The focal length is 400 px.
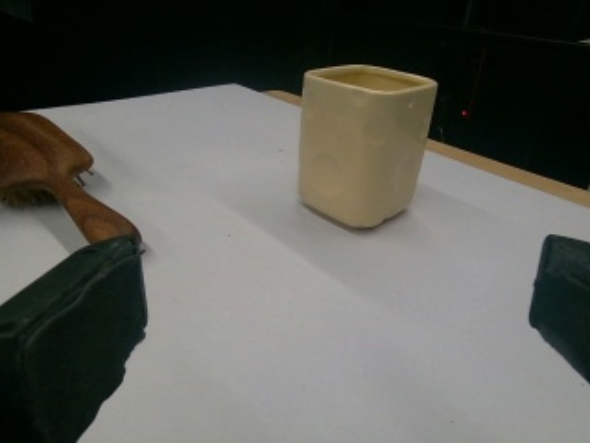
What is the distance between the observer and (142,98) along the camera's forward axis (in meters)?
0.609

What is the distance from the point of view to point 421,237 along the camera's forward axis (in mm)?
317

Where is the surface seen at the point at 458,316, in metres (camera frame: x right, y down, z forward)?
(0.099, 0.058, 0.241)

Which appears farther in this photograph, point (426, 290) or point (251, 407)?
point (426, 290)

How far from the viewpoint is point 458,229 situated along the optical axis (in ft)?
1.079

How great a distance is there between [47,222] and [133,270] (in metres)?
0.278

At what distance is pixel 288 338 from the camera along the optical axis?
8.74 inches

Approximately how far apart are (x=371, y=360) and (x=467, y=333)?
6.3cm

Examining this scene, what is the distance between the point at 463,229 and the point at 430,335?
0.435 feet

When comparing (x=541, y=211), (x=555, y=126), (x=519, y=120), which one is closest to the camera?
(x=541, y=211)

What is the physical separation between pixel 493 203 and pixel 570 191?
136 mm

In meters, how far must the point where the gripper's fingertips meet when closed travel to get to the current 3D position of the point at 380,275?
0.171

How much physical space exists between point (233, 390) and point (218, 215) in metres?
0.168

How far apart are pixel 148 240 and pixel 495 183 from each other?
341 mm

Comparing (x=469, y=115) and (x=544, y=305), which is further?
(x=469, y=115)

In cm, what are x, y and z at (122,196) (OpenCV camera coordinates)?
(-15.0, -2.2, 35.1)

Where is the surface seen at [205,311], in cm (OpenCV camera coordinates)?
(-5.2, 5.3, 23.7)

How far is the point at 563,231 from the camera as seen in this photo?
0.335 metres

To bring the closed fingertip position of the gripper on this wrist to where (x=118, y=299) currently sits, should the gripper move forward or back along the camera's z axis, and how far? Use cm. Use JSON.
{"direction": "back", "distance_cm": 3.4}

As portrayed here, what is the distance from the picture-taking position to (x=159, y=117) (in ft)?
1.775

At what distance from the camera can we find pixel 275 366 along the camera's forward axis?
20.6cm

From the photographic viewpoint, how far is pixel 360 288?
260mm

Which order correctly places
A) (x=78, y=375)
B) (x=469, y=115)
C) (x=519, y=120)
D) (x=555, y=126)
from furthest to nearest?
1. (x=469, y=115)
2. (x=519, y=120)
3. (x=555, y=126)
4. (x=78, y=375)

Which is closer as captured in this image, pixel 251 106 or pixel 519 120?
pixel 251 106

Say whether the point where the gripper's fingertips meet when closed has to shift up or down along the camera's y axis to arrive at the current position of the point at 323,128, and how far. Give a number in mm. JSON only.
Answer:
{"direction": "up", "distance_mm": 75}

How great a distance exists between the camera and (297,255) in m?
0.289

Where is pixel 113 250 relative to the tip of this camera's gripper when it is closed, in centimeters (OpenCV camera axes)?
(-4.7, -0.1, -3.3)
